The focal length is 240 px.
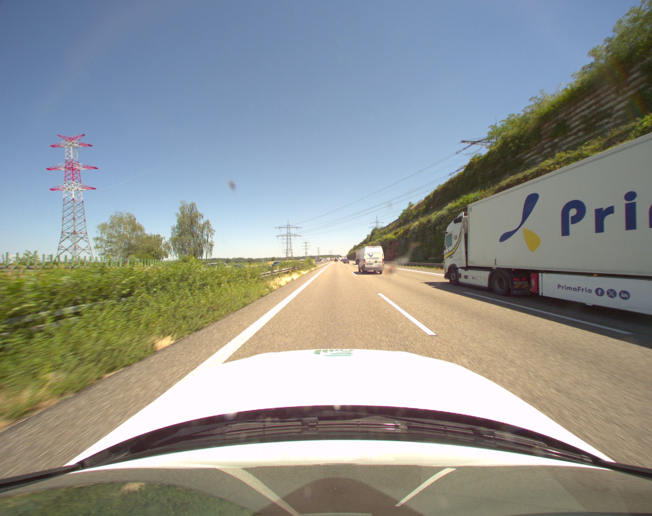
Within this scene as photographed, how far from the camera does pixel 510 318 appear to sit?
5925 mm

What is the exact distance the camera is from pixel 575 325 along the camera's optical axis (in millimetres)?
5187

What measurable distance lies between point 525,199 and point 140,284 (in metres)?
11.6

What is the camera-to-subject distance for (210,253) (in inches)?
2052

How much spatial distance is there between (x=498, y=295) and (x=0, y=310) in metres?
12.5

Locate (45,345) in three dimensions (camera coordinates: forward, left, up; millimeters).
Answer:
(3432, 4013, -1238)

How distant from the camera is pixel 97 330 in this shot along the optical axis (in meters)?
3.65

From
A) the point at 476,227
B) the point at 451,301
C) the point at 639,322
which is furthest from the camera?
the point at 476,227

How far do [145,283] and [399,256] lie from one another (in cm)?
5982

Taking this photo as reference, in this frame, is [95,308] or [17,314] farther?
[95,308]

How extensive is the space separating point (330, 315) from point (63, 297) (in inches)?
203

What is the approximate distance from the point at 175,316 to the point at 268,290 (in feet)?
20.1

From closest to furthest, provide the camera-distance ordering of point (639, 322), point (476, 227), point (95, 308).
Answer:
1. point (95, 308)
2. point (639, 322)
3. point (476, 227)

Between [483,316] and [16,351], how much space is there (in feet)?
27.4

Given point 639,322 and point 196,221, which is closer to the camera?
point 639,322

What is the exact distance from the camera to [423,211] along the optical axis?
6120cm

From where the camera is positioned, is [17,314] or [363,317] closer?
[17,314]

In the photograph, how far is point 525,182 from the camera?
8.33 meters

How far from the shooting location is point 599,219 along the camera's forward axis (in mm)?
5996

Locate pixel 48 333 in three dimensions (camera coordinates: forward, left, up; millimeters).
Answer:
(3508, 4050, -1097)

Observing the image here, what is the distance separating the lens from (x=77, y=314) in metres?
4.37

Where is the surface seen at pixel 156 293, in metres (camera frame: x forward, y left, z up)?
(5.71, 4.07, -0.85)

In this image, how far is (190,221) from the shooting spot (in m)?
51.1
